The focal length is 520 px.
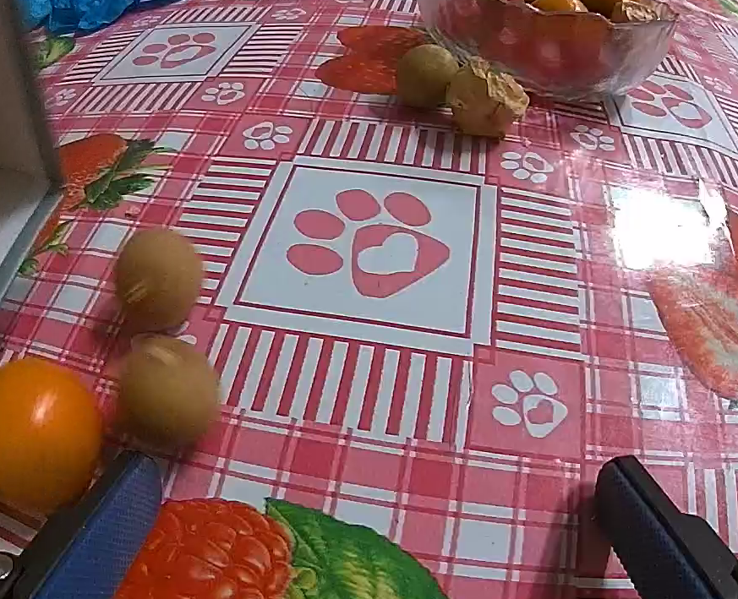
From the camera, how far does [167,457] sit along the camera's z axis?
116 millimetres

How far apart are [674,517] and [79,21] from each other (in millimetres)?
396

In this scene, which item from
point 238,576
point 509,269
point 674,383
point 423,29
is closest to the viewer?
point 238,576

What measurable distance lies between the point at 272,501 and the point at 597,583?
0.076 meters

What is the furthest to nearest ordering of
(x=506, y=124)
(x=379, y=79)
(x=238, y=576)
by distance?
(x=379, y=79) > (x=506, y=124) > (x=238, y=576)

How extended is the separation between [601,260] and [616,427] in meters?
0.057

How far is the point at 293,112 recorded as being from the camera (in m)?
0.200

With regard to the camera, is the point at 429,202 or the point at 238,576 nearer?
the point at 238,576

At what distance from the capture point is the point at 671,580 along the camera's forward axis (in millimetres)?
69

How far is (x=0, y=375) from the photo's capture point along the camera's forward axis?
0.097 meters

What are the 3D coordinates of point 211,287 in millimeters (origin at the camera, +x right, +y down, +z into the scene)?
(-46, -4, 147)

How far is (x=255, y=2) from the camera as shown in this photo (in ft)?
0.928

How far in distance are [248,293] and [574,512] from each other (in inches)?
4.07

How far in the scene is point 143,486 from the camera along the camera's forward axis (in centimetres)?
9.9

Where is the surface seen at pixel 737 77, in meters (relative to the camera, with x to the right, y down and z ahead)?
(0.232, -0.142, 0.247)

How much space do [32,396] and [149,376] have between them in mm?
27

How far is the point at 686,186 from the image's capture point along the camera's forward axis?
176mm

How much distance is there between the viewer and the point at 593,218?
16.4 cm

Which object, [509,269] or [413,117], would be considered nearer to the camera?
[509,269]

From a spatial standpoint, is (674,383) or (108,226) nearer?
(674,383)

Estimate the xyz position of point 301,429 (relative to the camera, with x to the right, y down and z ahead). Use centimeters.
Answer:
(-1.6, 3.1, 12.1)

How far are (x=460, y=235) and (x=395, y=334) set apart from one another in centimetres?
4.2

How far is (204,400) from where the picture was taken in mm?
109
